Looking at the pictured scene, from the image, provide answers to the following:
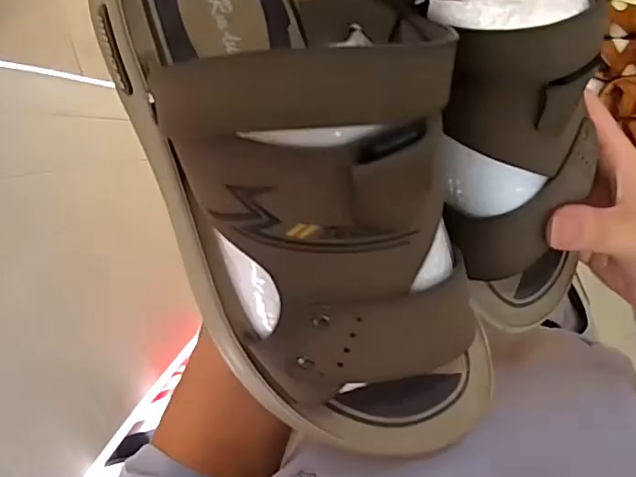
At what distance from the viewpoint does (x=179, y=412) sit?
314mm

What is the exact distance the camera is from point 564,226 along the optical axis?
23.0 centimetres

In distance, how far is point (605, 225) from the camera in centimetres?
23.8

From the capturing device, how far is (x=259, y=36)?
203 mm

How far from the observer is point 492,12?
17.7 centimetres

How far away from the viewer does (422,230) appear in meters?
0.18
